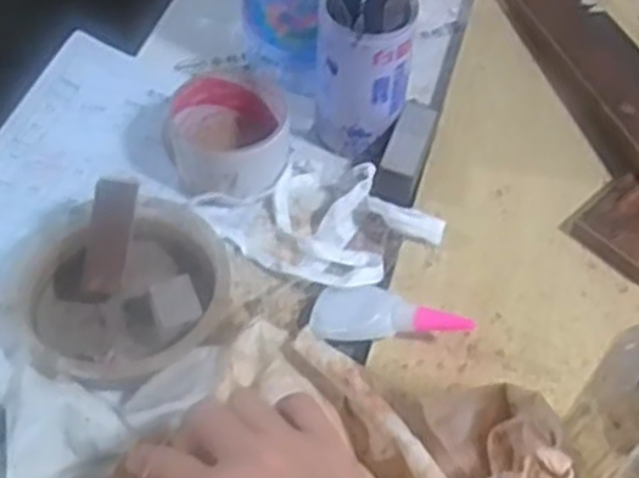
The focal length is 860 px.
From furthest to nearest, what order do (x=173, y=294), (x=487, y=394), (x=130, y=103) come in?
(x=130, y=103)
(x=173, y=294)
(x=487, y=394)

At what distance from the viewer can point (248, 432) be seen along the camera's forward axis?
0.40m

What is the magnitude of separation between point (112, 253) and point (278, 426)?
0.594 feet

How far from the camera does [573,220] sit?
0.58 meters

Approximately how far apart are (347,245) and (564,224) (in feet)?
0.49

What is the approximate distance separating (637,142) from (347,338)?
25.2cm

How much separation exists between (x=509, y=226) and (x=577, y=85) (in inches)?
5.31

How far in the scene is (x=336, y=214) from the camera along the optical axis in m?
0.58

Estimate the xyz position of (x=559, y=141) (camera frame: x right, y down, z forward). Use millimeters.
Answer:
(177, -72, 632)

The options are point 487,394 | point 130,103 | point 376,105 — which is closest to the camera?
point 487,394

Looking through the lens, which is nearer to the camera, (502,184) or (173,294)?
(173,294)

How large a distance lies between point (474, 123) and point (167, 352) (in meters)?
0.28

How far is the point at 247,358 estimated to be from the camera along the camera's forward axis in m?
0.51

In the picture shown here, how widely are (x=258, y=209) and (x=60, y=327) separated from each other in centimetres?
15.3

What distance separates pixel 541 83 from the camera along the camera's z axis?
66.7cm

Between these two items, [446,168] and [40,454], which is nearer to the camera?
[40,454]

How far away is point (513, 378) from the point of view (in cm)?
51.0

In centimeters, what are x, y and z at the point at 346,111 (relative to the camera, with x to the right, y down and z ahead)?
(1.9, -8.9, 60.3)

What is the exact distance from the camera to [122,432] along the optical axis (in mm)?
483

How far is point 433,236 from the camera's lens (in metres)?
0.57

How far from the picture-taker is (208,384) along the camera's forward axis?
48.7 centimetres

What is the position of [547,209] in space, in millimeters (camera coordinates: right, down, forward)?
(157, -20, 591)

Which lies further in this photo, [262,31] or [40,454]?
[262,31]
